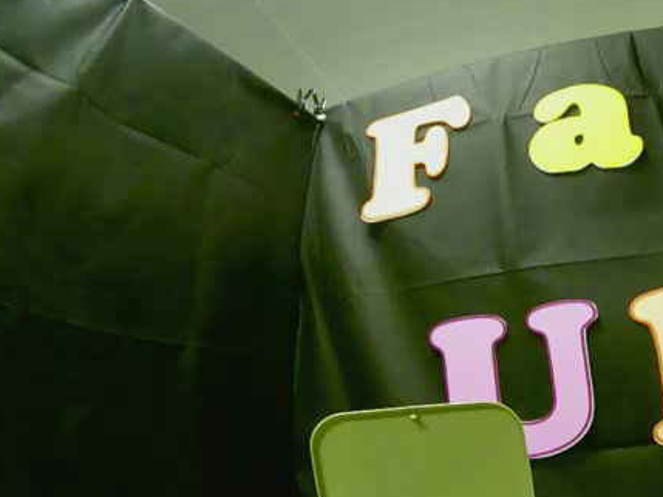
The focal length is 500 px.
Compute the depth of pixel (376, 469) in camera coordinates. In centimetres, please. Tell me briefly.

Close to 37.3 cm.

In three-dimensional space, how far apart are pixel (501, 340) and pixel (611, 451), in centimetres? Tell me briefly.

Looks like 28.6 cm.

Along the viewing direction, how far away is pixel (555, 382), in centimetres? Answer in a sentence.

The camera is 69.5 cm from pixel (555, 382).

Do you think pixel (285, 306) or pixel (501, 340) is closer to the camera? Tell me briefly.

Pixel (501, 340), it seems.

